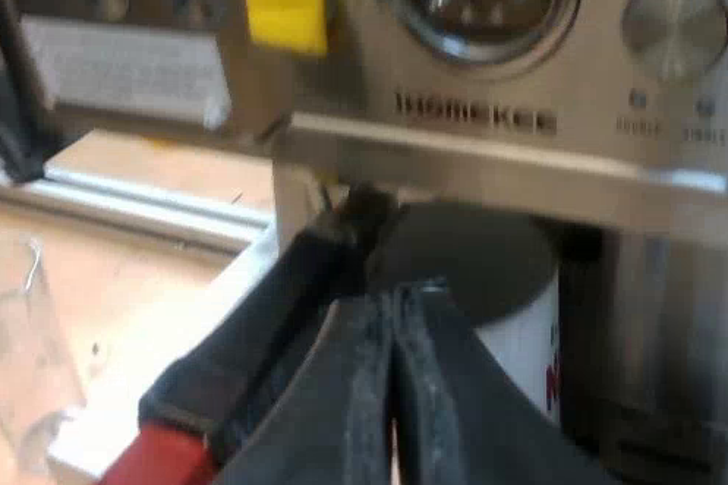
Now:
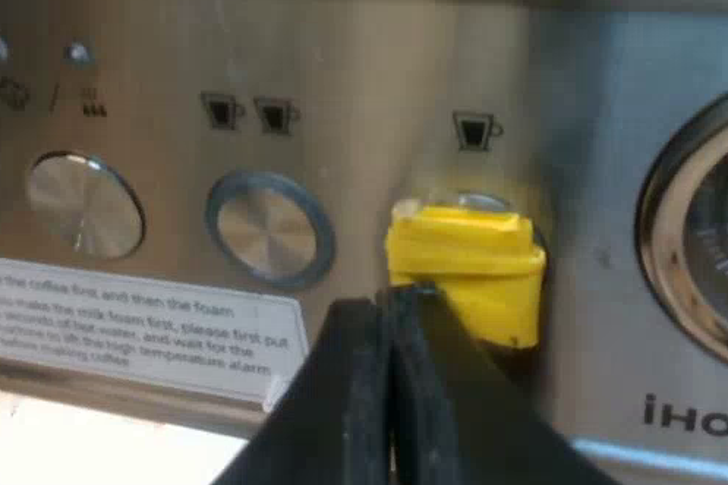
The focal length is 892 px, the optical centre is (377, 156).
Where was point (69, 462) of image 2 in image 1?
[193, 292]
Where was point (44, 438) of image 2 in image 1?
[177, 275]
